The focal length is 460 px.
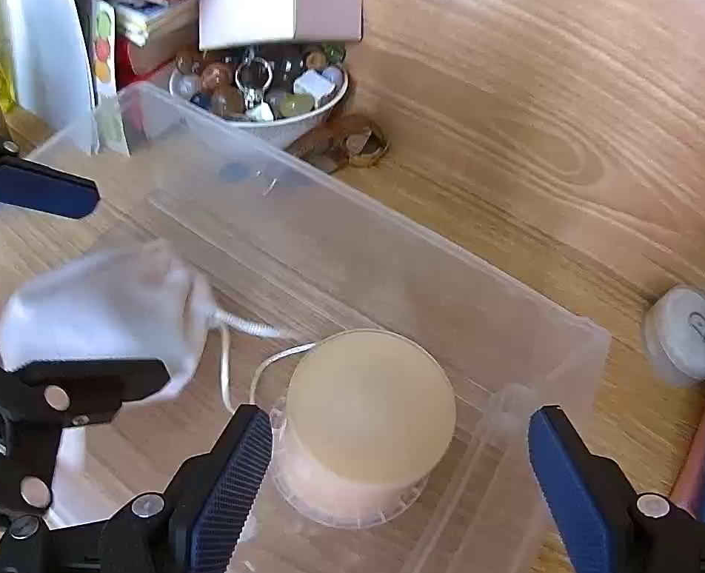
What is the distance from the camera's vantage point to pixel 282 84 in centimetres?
24.7

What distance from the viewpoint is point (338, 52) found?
0.270 meters

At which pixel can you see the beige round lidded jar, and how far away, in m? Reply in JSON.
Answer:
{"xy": [368, 416], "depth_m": 0.136}

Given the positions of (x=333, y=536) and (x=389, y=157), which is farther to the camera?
(x=389, y=157)

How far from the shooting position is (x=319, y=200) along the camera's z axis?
19.1 cm

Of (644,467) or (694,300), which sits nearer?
(644,467)

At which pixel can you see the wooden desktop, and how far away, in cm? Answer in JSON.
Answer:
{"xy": [590, 53], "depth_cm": 19.9}

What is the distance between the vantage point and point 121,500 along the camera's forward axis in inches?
6.62

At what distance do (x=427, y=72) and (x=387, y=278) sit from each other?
0.145 m

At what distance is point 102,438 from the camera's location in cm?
18.2

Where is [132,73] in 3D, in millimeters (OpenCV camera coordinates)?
(-139, -131, 237)

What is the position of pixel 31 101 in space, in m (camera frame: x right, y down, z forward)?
(-0.270, -0.154, 0.288)

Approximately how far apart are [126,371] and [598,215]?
0.903 feet

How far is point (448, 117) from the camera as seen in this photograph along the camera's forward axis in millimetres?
276

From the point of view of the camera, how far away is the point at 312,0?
0.208 metres

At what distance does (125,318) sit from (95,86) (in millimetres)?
183

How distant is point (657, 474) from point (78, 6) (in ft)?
1.476

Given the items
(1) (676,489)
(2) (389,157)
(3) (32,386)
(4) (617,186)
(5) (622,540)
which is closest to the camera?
(5) (622,540)

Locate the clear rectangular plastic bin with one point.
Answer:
(464, 327)

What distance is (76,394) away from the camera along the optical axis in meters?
0.107
